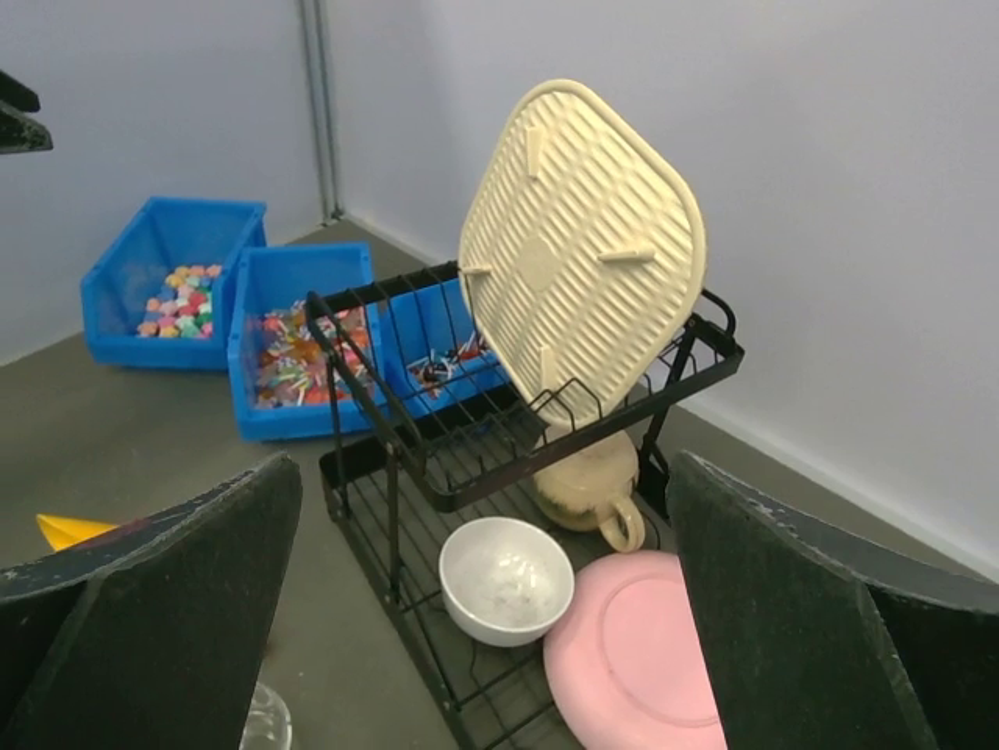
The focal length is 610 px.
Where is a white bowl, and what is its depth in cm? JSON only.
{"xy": [508, 582], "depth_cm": 53.6}
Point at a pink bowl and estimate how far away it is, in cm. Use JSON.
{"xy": [626, 671], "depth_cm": 46.3}
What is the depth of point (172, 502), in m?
0.602
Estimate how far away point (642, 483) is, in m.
0.625
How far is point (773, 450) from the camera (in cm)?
72.5
